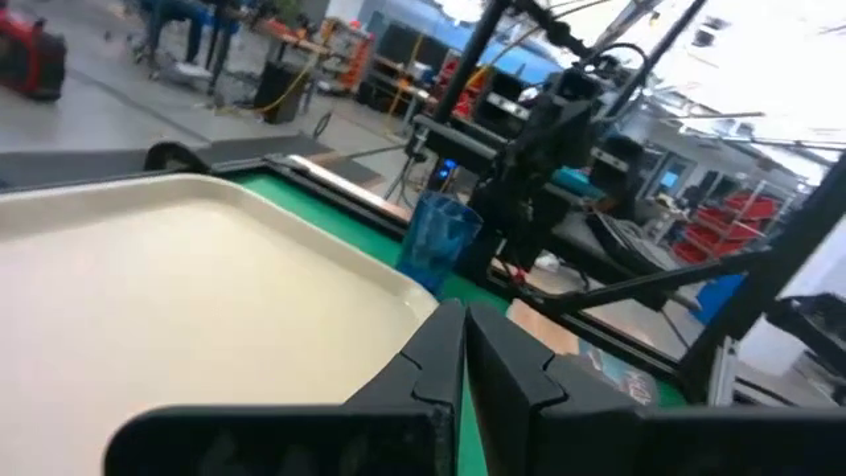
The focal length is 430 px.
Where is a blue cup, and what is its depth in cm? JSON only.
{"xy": [444, 225], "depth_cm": 51.5}
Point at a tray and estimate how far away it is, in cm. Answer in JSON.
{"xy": [187, 299], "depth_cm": 35.8}
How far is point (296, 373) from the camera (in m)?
0.338
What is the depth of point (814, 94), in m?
4.089
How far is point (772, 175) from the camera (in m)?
4.274
